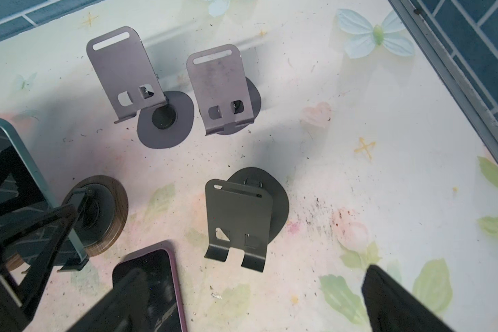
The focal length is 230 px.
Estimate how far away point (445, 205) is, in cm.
24.5
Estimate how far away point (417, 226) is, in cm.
24.2
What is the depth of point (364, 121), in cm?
28.5
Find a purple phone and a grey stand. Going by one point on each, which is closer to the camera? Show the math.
Purple phone: pixel (162, 326), depth ≈ 24.0 cm
Grey stand: pixel (246, 201), depth ≈ 19.4 cm
Comparison: 19.4 < 24.0
Closer to the camera: grey stand
